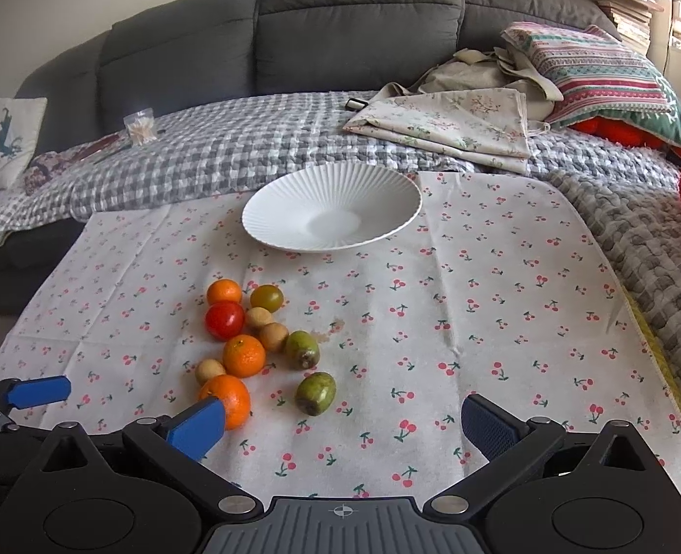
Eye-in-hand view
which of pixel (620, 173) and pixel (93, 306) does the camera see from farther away Pixel (620, 173)
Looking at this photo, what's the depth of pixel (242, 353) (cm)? 28.5 cm
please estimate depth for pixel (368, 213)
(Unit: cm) 46.1 cm
